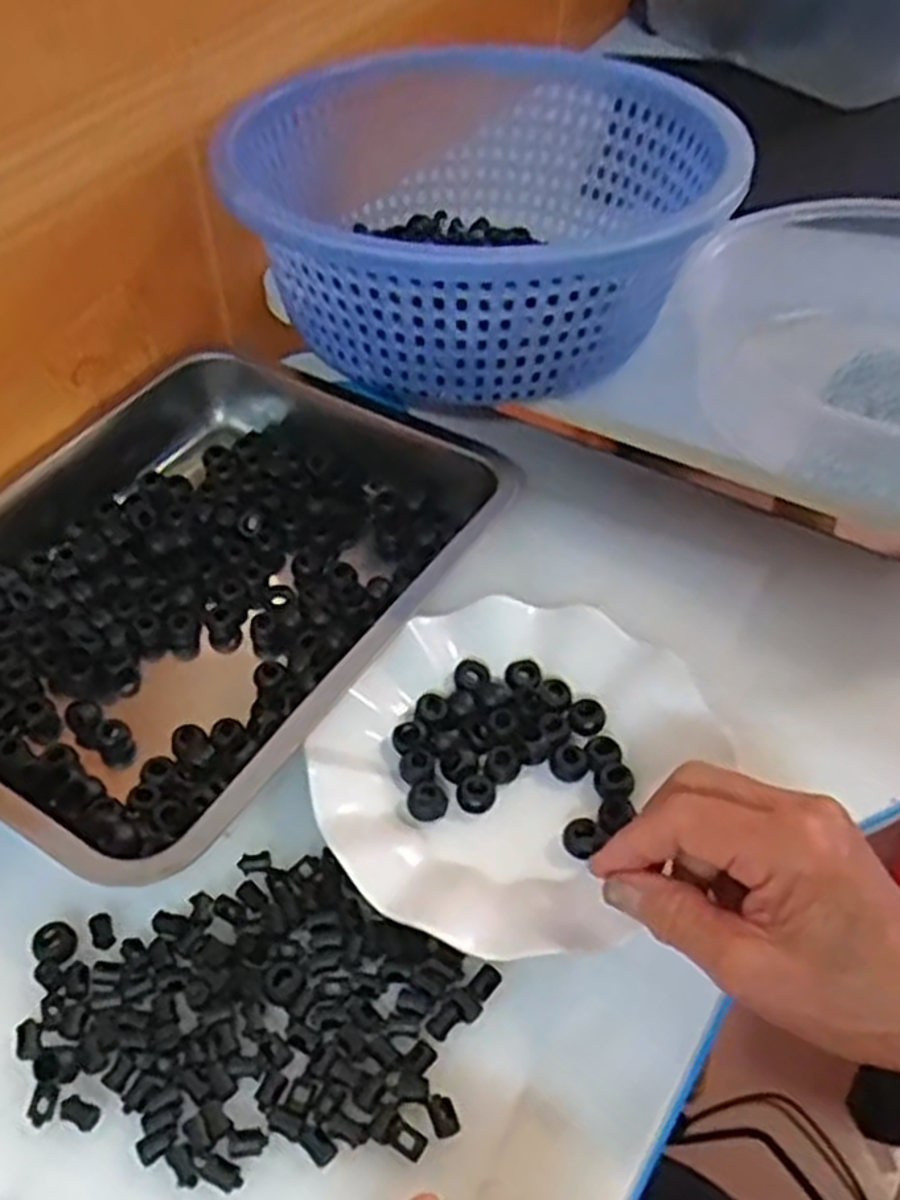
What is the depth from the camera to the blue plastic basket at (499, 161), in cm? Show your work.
Opposite edges: (212, 182), (751, 182)
Real span parallel to the image plane ≈ 30.8 cm
Span in pixels = 751 - 212 = 539 px
Focal length ≈ 970 px
Depth = focal length * real span / span in pixels = 970 * 30.8 / 539 = 55.4 cm
